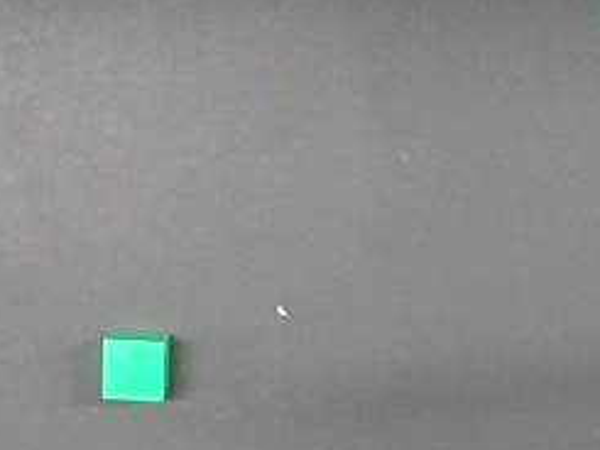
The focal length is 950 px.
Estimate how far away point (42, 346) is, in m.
0.58
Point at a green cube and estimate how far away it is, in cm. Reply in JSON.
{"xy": [135, 368], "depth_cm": 55.3}
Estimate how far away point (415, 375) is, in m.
0.57
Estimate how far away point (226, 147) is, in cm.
55.3
